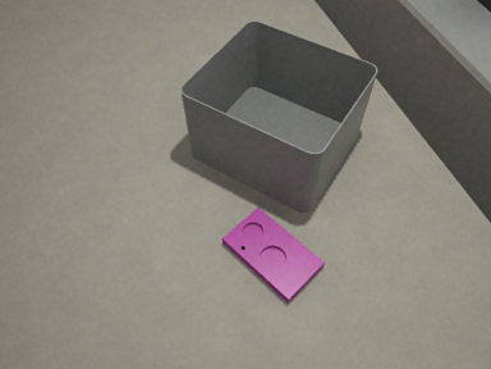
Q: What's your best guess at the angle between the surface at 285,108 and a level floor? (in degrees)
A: Roughly 1 degree.
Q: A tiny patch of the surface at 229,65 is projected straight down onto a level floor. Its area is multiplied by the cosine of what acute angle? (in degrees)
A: Roughly 90 degrees.
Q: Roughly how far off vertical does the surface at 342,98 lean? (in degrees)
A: Roughly 0 degrees.
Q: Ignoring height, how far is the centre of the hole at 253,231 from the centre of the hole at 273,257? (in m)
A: Roughly 0.063 m.
